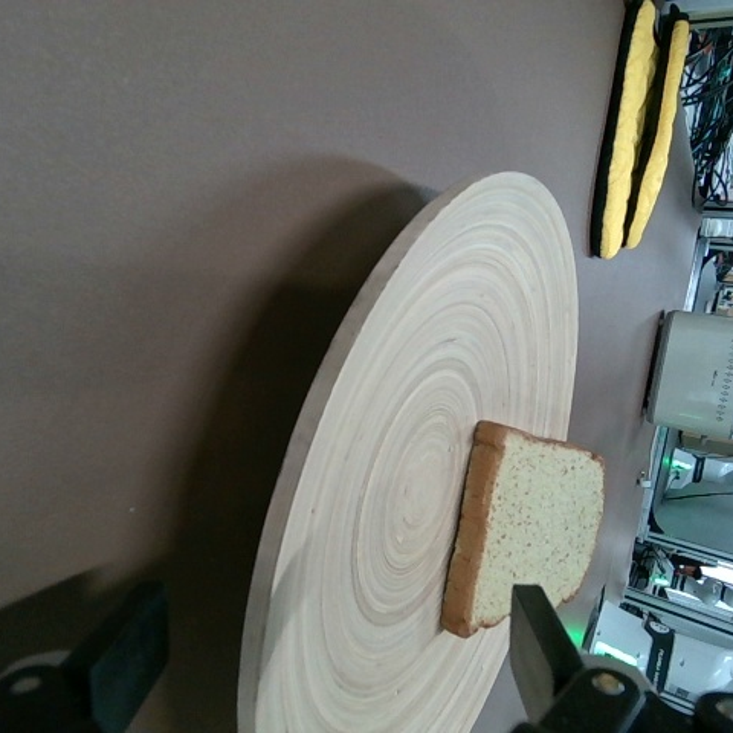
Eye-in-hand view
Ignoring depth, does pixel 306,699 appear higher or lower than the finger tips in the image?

lower

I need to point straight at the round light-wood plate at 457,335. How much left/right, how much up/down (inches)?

1.9 inches right; 2.7 inches up

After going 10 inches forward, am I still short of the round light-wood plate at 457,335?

no

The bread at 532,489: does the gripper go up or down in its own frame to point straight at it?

down

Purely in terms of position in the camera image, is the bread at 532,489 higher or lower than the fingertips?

higher

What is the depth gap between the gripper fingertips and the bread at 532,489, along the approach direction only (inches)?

7.2 inches

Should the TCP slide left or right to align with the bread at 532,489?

right

